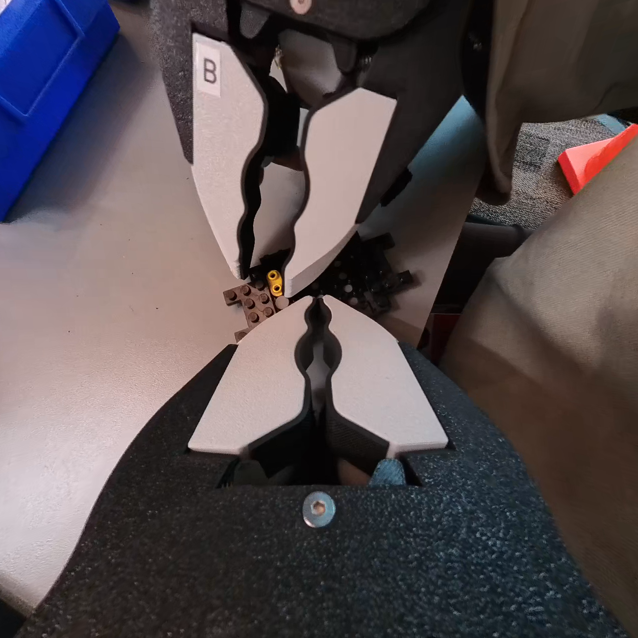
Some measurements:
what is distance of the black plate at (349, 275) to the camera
14.9 cm

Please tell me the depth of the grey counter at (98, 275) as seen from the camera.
16.4 cm

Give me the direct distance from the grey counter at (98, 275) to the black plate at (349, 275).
14.9 cm

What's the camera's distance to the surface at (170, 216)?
17.2 cm

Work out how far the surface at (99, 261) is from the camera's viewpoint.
16.7 cm

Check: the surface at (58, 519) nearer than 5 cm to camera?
no

